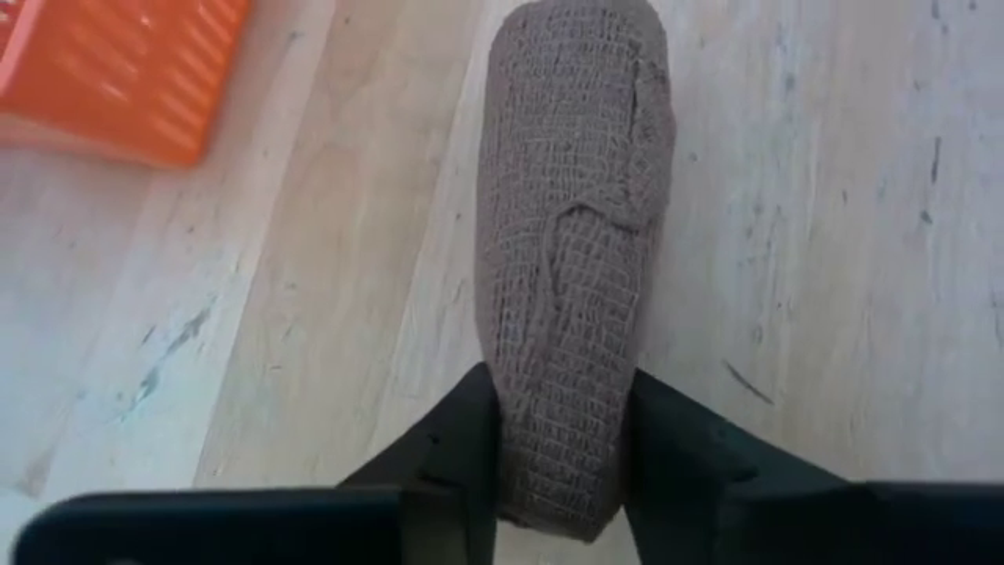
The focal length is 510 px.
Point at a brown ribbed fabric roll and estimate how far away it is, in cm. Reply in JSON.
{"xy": [581, 127], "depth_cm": 8.6}
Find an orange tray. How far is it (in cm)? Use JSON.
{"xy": [113, 63], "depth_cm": 12.0}
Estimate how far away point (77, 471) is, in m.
0.145
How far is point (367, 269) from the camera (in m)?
0.141
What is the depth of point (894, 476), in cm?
10.9
